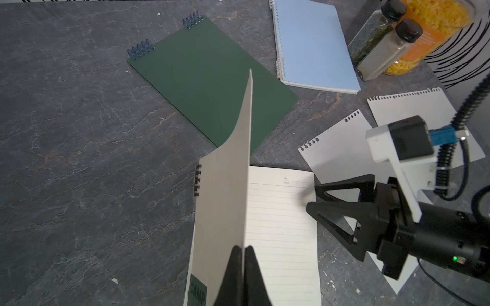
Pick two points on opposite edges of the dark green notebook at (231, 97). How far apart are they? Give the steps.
Physical size ≈ 26.2 cm
Opposite edges: (166, 37), (269, 132)
Size in pixels = √((269 - 166)² + (132 - 37)²) = 140 px
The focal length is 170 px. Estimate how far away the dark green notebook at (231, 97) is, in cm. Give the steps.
Distance from the camera = focal length · physical size / size in pixels = 170 · 26.2 / 140 = 31.8 cm
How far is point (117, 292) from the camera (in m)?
0.199
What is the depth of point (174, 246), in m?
0.225
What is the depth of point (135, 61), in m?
0.301
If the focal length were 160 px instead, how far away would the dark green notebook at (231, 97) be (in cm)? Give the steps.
Distance from the camera = focal length · physical size / size in pixels = 160 · 26.2 / 140 = 29.9 cm
